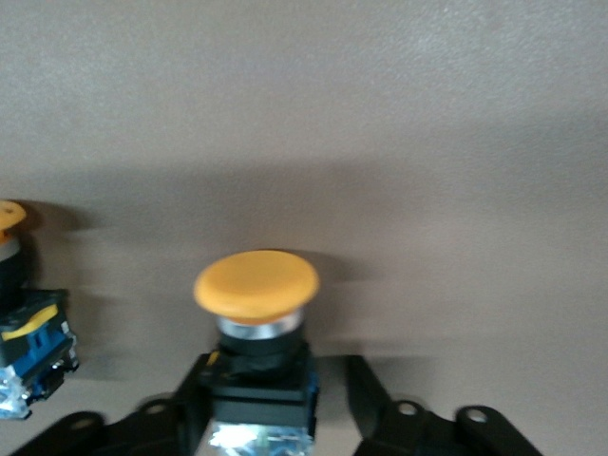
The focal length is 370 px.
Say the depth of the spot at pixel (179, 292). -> 5.7 inches
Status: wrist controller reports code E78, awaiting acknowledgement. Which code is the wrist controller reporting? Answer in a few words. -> Code E78
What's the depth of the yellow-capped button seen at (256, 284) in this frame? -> 4.5 inches
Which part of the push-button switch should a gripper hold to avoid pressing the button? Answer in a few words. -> The sides of its dark body
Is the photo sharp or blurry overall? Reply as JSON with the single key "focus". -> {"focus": "blurry"}
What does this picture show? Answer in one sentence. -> Two push-button switches with yellow mushroom-shaped caps sit on a plain greyish surface, with black gripper fingers at the bottom edge around one of them.
